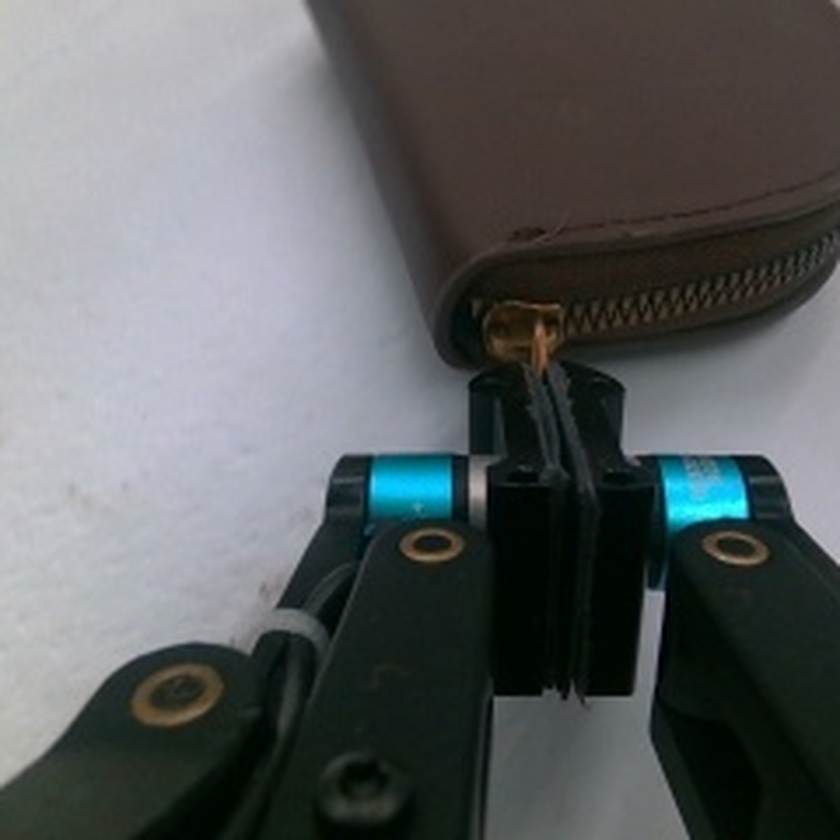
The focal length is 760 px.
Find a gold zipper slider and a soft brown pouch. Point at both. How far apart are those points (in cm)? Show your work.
Gold zipper slider: at (519, 323), depth ≈ 10.1 cm
Soft brown pouch: at (628, 148), depth ≈ 10.4 cm
Gap in the image plane ≈ 2.9 cm
Depth gap = 10.4 − 10.1 = 0.3 cm
Distance = √(gap in the image plane² + depth gap²) = √(2.9² + 0.3²) = 2.9 cm
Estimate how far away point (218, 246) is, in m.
0.146
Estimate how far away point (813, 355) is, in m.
0.135
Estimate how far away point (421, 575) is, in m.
0.070
